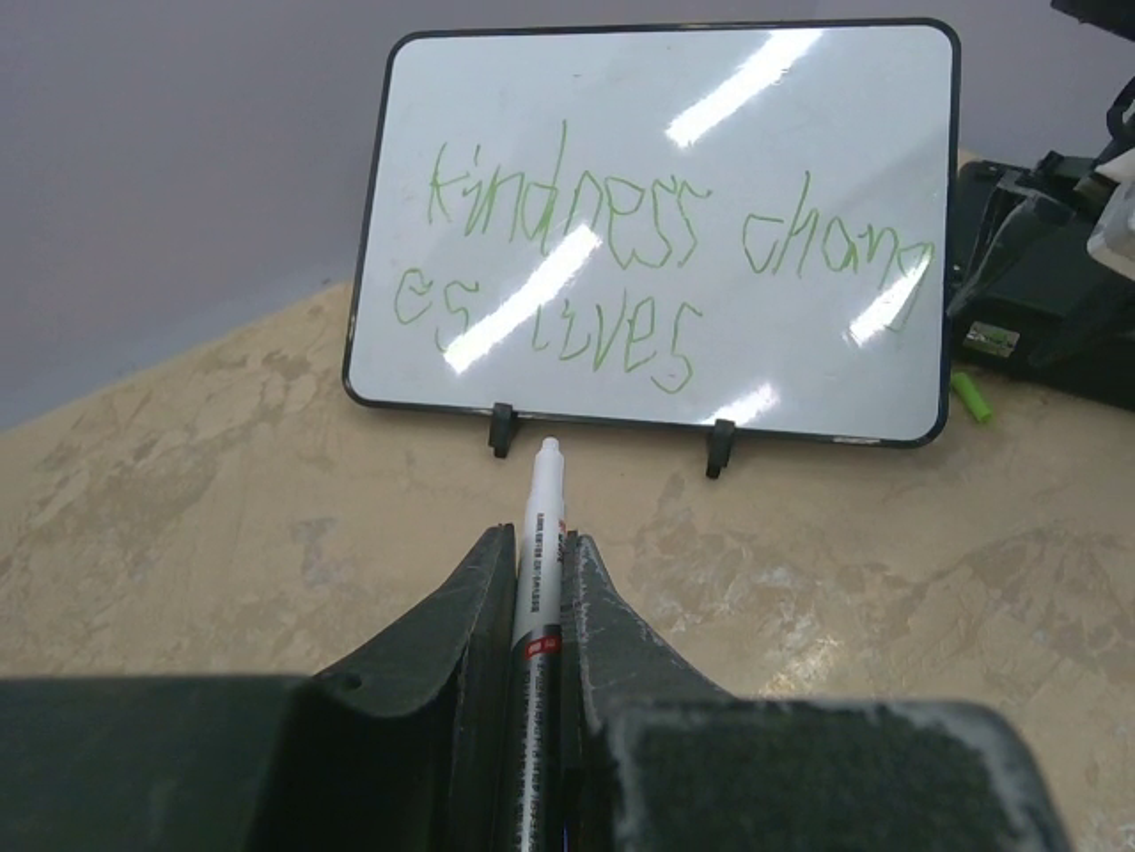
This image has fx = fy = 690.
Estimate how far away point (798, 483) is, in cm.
46.3
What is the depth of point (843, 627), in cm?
39.6
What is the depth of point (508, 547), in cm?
12.0
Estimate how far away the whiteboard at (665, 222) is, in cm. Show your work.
True size ≈ 40.7 cm
Edge pixels: (368, 210), (944, 234)
Apparent size = √((944 - 368)² + (234 - 210)²) = 576 px
Depth = focal length · true size / apparent size = 690 · 40.7 / 576 = 48.8 cm
